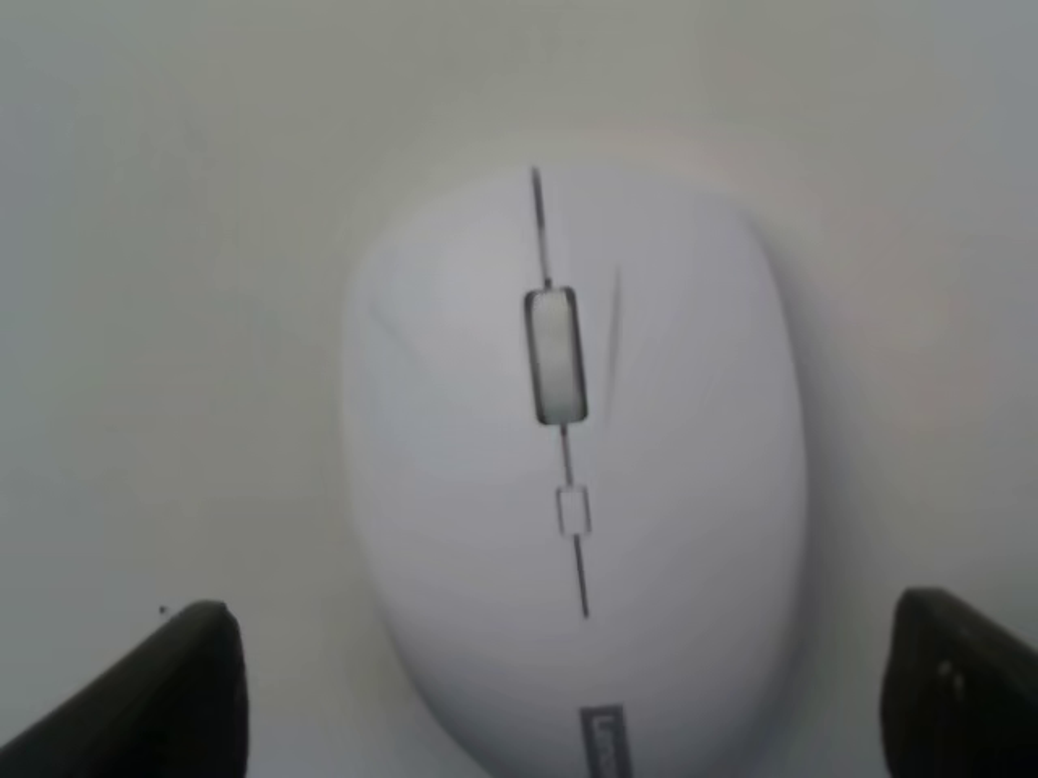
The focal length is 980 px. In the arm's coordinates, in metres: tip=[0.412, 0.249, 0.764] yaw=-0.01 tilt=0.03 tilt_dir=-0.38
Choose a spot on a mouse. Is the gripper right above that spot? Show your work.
Mouse: at (570, 454)
Spot straight below the gripper: (555, 634)
Offset right in the image: about 0.002 m
Offset up in the image: about 0.024 m
Image right, in the arm's axes = (cos(yaw), sin(yaw)) = (cos(-0.01), sin(-0.01)) = (1.000, -0.010)
Image up, in the arm's axes = (-sin(yaw), cos(yaw)) = (0.010, 1.000)
Move = offset right * image right + offset up * image up = 0.002 * (1.000, -0.010) + 0.024 * (0.010, 1.000) = (0.002, 0.024) m
Target = tip + move = (0.412, 0.249) + (0.002, 0.024) = (0.414, 0.273) m
Distance to move = sqrt(0.002^2 + 0.024^2) = 0.024 m
Lined up (within 0.02 m)? 0.024 >= 0.02, so no
